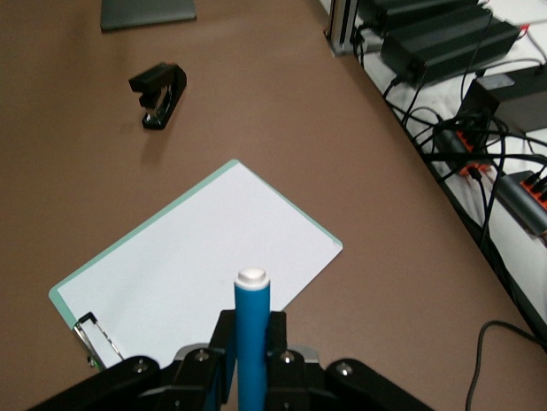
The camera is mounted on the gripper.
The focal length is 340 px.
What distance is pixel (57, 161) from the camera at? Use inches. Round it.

21

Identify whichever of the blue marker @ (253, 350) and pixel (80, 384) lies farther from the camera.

blue marker @ (253, 350)

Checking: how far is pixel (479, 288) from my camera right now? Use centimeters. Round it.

42

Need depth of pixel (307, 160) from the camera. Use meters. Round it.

0.54

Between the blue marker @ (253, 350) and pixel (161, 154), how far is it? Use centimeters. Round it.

46

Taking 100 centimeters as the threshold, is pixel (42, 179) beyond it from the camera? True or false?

false

